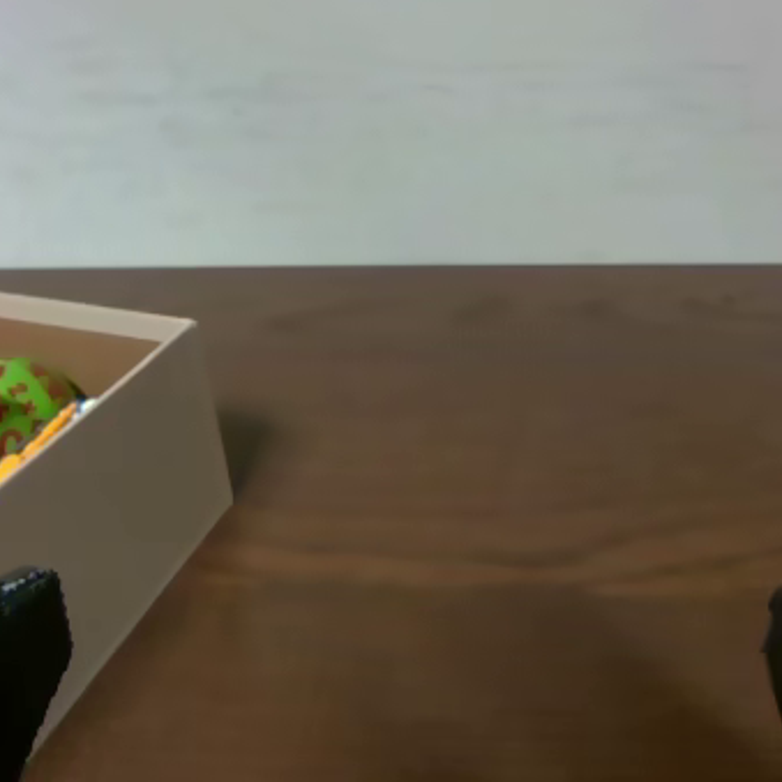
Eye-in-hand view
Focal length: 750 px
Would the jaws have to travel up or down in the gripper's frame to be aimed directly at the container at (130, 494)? It's down in the gripper's frame.
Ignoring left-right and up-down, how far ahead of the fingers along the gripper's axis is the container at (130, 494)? About 17.9 cm, forward only.
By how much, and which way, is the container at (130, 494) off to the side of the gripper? It comes to 11.4 cm to the left.
